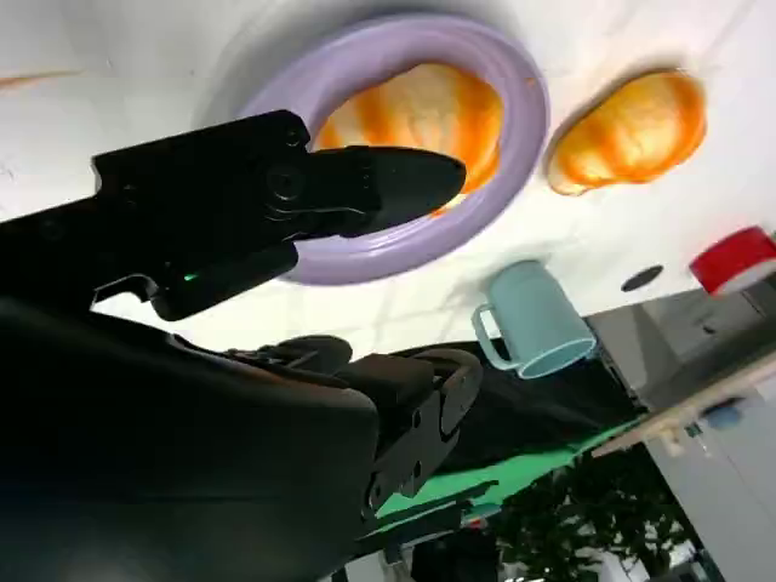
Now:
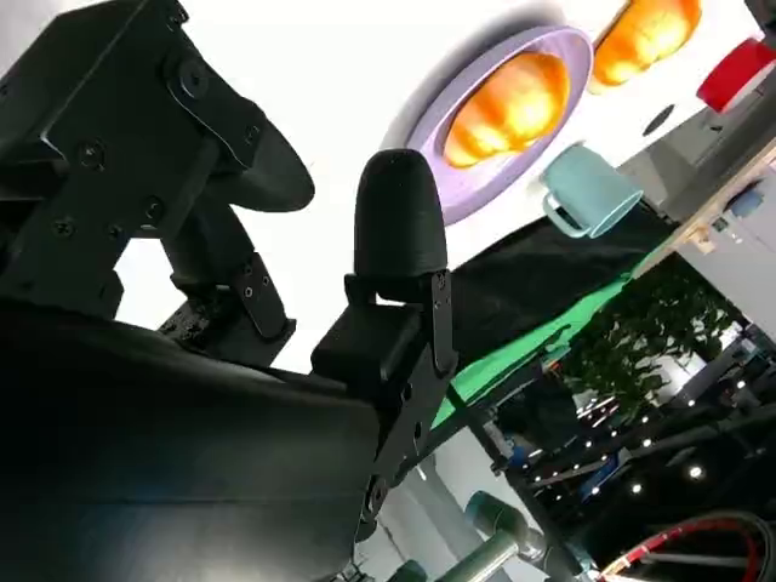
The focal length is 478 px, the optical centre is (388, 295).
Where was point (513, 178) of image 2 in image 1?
[426, 258]
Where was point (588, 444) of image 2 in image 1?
out of view
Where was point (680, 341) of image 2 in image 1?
[628, 542]
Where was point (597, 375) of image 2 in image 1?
[532, 548]
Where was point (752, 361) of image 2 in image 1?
out of view
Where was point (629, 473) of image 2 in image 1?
out of view
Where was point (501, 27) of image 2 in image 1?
out of view
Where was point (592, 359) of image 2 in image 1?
[531, 529]
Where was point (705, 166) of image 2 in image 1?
[690, 365]
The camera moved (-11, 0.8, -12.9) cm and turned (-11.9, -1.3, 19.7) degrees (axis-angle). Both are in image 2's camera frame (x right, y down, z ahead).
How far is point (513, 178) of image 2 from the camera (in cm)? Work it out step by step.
Same point in image 1: (426, 258)
Lens distortion: small
Corrected for the turn = (426, 258) rotated by (11.9, 1.3, -19.7) degrees = (406, 144)
Shift in x = 406 − 513 = -107 px
Pixels from centre = 406 − 388 = 18 px
Depth = (focal length × move right − pixels from centre × move ahead) / shift = (478 × (-11) − 18 × (-12.9)) / (-107) = (-5258 − (-232.2)) / (-107) = -5025.8 / (-107) = 47.0 cm
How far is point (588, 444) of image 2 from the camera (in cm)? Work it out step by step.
Same point in image 1: out of view, so can't triangulate
Depth ≈ 505.0 cm
